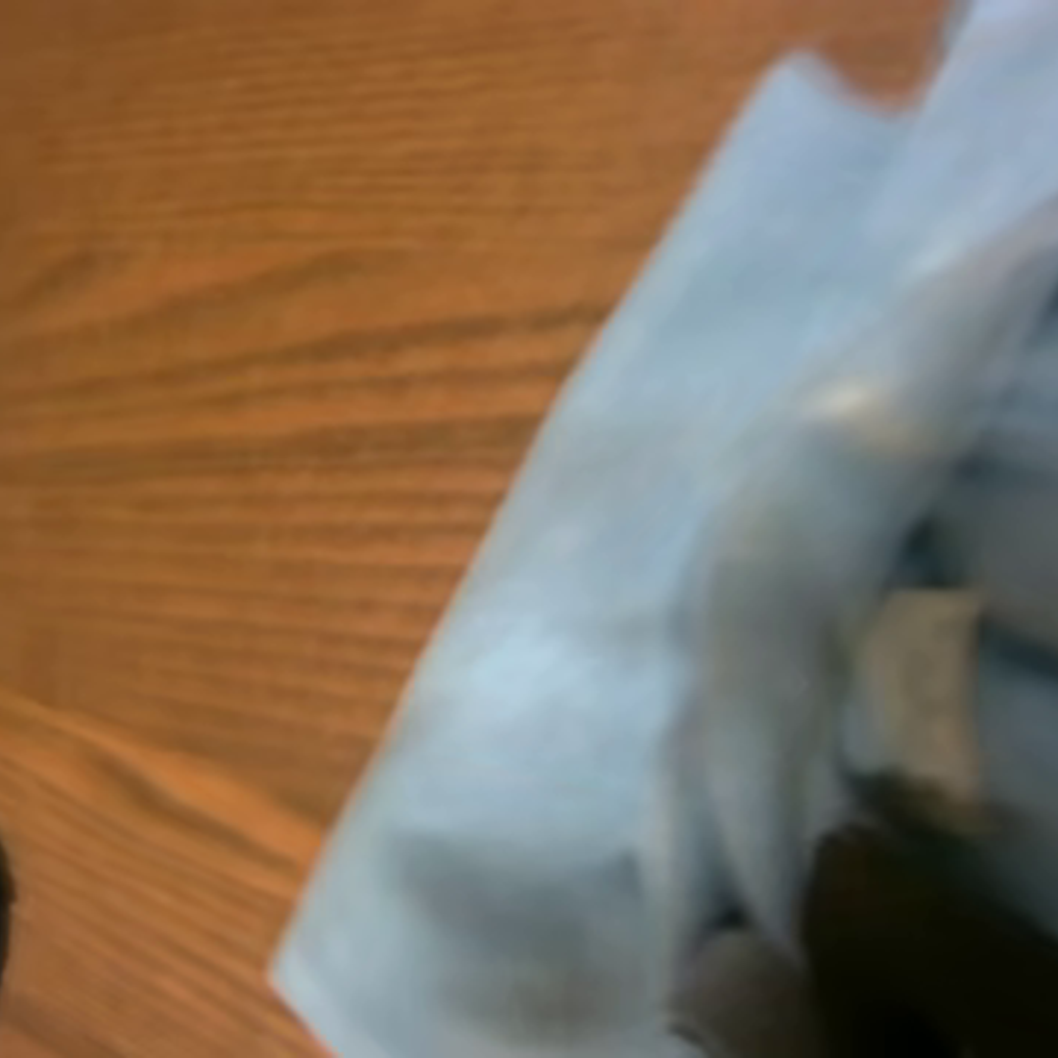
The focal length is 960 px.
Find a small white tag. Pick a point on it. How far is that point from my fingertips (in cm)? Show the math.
Where the fingertips would meet: at (403, 875), depth ≈ 9.5 cm
Small white tag: at (921, 636), depth ≈ 14.1 cm
Ahead = object depth - fingertip depth = 14.1 - 9.5 = 4.6 cm
Right of the fingertips ≈ 7.7 cm
Down from the fingertips ≈ -1.8 cm
Distance = √(ahead² + right² + down²) = √(4.6² + 7.7² + (-1.8)²) = 9.1 cm
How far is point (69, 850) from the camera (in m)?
0.24
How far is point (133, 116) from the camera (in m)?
0.25
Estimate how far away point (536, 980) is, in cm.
16.5
